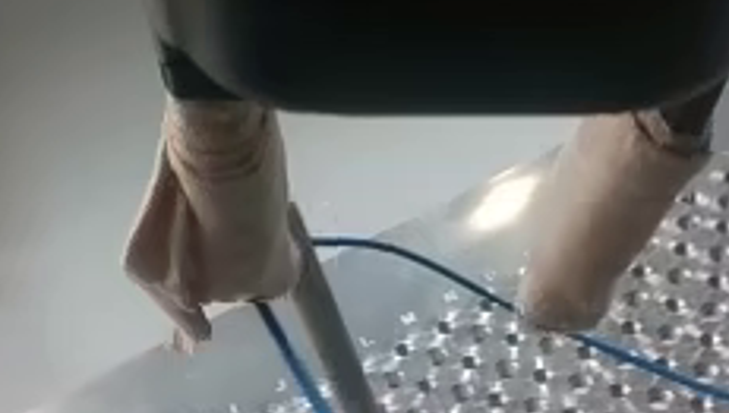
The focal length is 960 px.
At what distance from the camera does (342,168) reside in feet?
4.670

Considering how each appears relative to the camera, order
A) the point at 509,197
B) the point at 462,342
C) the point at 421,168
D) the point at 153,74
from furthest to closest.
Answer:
the point at 153,74, the point at 421,168, the point at 509,197, the point at 462,342

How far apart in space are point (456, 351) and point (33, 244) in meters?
1.194

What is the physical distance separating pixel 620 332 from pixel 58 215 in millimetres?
1247

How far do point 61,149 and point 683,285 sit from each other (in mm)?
1362

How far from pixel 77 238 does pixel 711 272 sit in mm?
1199

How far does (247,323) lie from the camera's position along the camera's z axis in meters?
0.407

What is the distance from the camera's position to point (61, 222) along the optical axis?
1.464 metres

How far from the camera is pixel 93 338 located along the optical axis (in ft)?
4.274

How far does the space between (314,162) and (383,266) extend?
103.9 cm

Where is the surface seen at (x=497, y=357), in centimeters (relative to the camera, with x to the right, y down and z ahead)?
(5.1, 5.9, 37.1)

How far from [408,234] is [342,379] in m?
0.146

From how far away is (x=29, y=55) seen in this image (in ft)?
5.875

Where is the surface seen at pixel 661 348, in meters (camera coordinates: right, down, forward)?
(0.111, 0.053, 0.359)

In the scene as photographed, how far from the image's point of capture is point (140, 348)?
1.275 m

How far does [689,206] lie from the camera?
40.2cm

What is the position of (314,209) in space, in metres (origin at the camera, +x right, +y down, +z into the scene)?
(-0.073, 0.005, 1.382)

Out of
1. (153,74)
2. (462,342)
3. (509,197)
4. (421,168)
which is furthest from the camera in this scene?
(153,74)

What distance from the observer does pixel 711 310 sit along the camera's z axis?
0.367 metres

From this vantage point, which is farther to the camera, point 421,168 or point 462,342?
point 421,168

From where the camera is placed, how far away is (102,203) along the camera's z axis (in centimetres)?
147.6

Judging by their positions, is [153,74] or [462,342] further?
[153,74]

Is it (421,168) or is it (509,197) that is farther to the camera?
(421,168)
